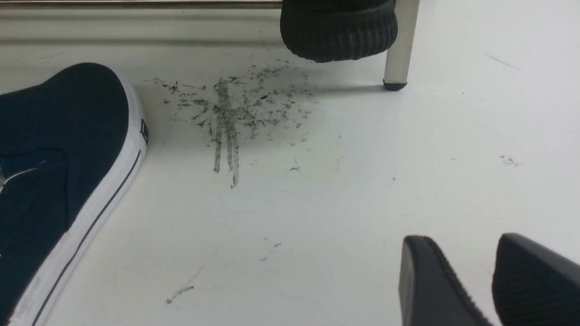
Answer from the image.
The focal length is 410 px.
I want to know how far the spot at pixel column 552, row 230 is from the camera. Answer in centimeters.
25.3
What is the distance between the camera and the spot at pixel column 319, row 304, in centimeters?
23.5
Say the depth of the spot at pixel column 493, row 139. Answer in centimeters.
32.0
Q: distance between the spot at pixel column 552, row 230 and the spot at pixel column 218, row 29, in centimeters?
42.3
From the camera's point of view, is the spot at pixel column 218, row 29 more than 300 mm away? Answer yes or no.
Yes
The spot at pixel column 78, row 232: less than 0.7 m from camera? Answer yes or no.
Yes
